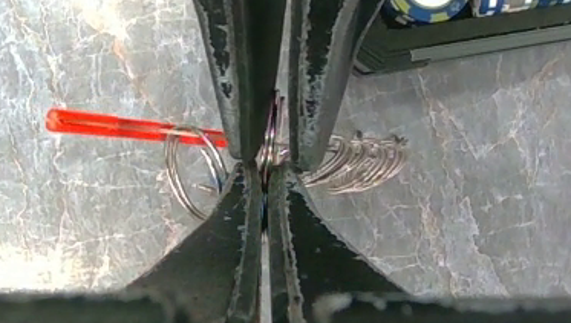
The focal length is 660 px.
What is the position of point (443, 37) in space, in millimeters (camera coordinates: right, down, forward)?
(70, -55, 289)

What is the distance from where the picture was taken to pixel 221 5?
106 millimetres

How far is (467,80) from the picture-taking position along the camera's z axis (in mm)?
348

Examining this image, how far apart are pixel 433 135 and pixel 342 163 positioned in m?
0.052

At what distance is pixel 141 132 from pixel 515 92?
0.196 m

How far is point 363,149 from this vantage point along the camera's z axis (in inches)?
13.34

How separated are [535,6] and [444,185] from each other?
10.2cm

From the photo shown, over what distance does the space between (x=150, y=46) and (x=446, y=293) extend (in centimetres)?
19.6

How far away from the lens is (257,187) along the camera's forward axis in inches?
4.96

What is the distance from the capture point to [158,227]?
0.326 m

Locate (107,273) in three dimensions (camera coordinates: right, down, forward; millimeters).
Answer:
(-86, 53, 324)

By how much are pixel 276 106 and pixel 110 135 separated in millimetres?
207

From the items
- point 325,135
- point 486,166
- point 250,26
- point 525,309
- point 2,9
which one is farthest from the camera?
point 486,166

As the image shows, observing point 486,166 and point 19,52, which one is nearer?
point 19,52

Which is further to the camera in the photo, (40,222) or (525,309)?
(40,222)

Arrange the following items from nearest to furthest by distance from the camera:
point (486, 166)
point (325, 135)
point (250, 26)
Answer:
point (250, 26), point (325, 135), point (486, 166)

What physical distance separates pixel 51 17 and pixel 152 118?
0.070m

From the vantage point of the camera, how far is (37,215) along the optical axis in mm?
318

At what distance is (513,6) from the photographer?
0.290m

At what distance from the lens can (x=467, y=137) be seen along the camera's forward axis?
1.145 feet

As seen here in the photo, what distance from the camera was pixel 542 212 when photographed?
1.169 ft

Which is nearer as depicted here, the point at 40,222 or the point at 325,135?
the point at 325,135

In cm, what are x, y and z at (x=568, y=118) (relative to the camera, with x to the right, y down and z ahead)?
(15.2, -2.4, 35.7)
